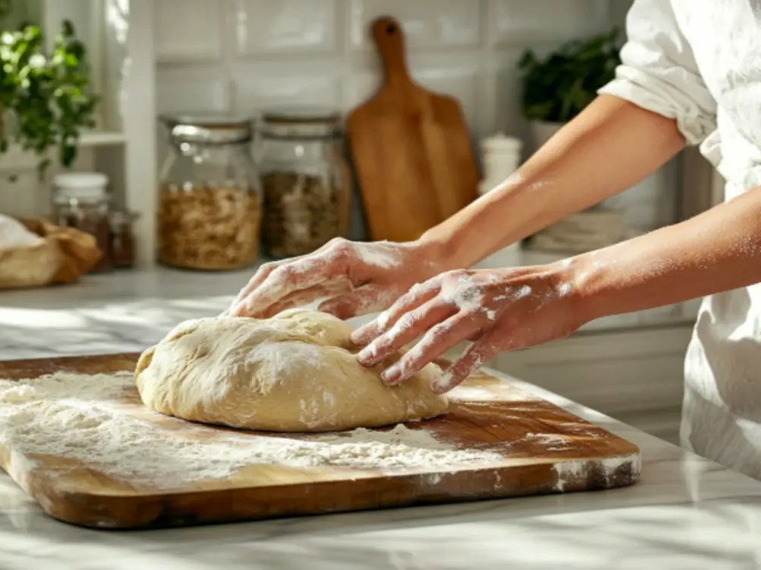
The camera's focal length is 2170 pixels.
Looking through the camera, the ball of dough at (276, 378) is about 1.8 metres away.
The camera sees the jar of grains at (209, 195) at a depth of 2.5 metres.
In this image, the depth of the spot at (642, 146) is roughly 2.0 metres.
From where the picture was taken, the metal jar lid at (208, 127) is about 2.5 metres away.
